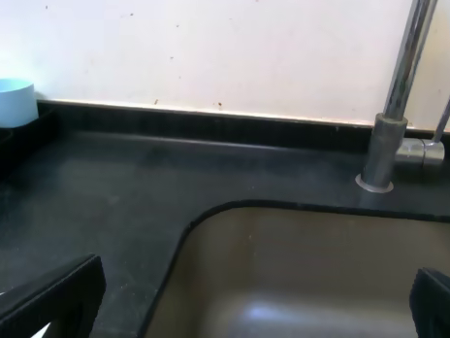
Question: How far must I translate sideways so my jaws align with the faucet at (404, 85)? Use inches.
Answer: right: 6.3in

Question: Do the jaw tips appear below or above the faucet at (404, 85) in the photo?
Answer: below

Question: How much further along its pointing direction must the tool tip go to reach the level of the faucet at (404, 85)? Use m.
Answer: 0.289m

